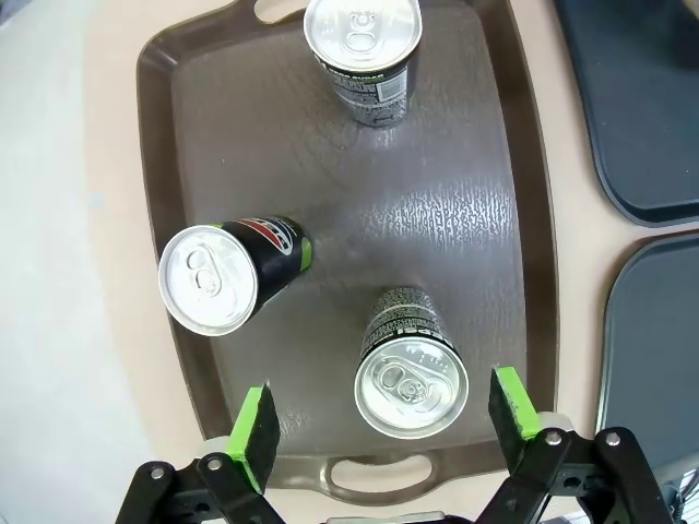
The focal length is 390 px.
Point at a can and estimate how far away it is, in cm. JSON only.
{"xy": [411, 381], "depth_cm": 17.4}
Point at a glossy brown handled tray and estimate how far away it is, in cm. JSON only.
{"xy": [406, 204], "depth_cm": 27.3}
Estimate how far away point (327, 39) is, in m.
0.147
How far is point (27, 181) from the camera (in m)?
0.296
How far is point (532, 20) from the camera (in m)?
0.236
